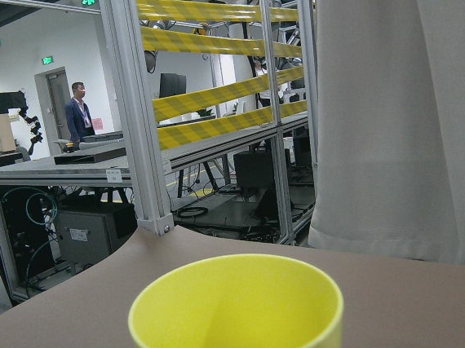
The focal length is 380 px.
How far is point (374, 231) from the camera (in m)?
0.899
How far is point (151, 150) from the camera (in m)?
0.461
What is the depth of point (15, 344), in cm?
30.3
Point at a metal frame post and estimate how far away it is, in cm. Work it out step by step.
Pixel: (119, 13)
Edge pixels: (118, 105), (150, 100)
Size in pixels = √((150 − 118)² + (105 − 100)²) = 32 px
Actual size ≈ 3.8 cm
Depth = focal length × actual size / size in pixels = 380 × 3.8 / 32 = 45.1 cm
